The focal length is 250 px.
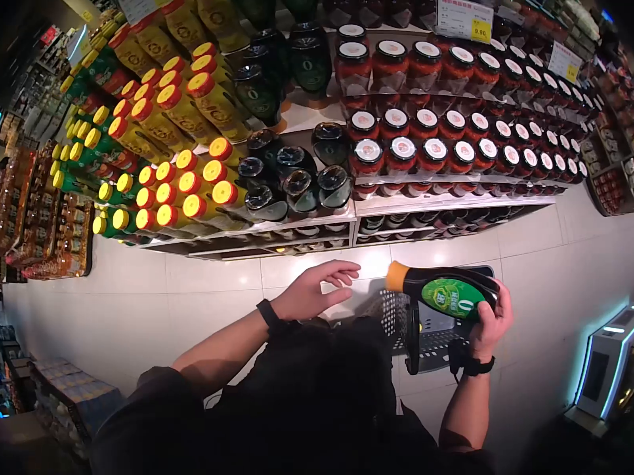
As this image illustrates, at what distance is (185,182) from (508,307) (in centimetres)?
70.3

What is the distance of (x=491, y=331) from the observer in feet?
0.973

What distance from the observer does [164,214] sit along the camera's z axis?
1.683 ft

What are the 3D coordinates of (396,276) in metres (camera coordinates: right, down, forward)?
(0.139, 0.067, 0.411)

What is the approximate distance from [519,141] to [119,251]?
2781 millimetres

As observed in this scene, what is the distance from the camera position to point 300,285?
0.402 metres

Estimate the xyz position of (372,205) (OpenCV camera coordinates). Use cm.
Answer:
(15.6, -9.0, 67.5)

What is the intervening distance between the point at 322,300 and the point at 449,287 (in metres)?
0.207

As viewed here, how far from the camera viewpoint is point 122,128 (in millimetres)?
409

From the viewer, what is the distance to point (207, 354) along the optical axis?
33.0 centimetres

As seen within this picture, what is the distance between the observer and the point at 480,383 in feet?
1.013

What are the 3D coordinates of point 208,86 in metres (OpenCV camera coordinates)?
(-0.210, -0.297, 0.379)

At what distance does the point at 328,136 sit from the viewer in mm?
499

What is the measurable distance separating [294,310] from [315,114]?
0.463 m

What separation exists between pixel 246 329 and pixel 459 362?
1.315ft

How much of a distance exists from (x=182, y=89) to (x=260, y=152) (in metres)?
0.250

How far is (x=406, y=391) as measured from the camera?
4.309 feet

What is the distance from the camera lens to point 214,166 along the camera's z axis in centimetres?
50.0
